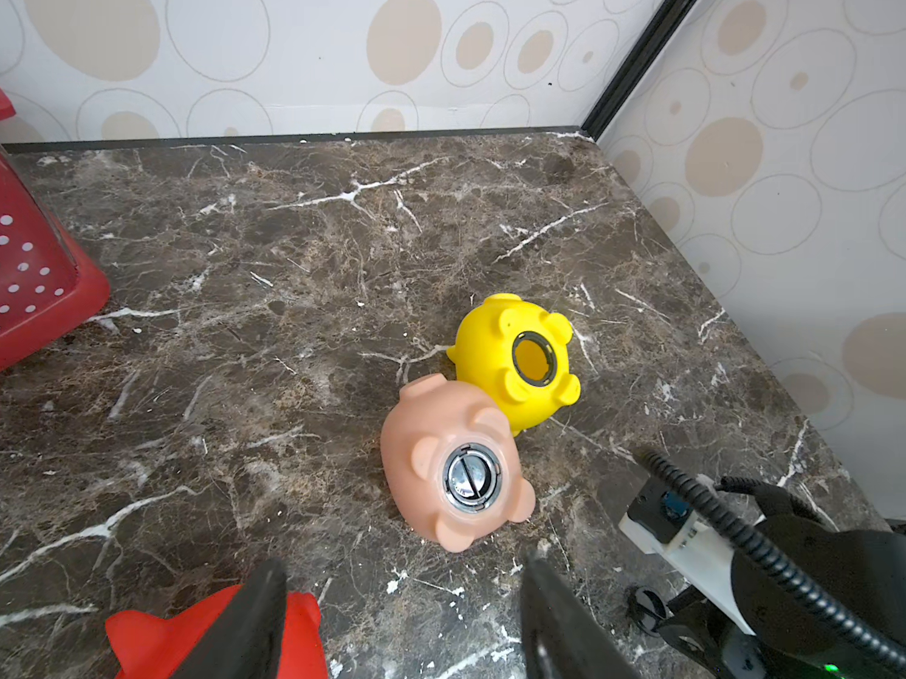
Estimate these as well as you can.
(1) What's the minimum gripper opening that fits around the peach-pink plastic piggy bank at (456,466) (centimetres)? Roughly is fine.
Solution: My estimate is 10 centimetres.
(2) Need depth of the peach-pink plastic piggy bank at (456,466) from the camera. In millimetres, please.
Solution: Close to 284 millimetres.
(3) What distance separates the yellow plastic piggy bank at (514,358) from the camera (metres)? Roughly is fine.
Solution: That's 0.34 metres.
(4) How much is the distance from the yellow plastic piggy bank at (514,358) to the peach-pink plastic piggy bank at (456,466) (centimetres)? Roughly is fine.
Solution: Roughly 11 centimetres.
